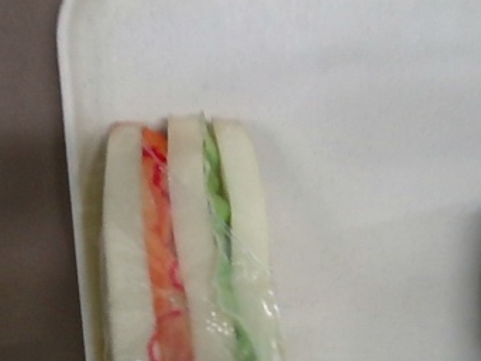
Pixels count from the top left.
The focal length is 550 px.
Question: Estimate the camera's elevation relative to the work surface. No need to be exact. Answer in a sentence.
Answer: The camera is at 20 cm.

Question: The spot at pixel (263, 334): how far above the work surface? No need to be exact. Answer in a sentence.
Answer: It's 8 cm up.

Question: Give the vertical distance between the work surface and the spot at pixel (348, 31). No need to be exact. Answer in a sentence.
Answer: Its height is 0 cm.

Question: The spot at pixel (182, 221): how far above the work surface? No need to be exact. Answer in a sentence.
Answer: Its height is 6 cm.

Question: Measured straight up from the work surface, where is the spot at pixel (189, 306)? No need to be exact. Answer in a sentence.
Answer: It's 7 cm up.

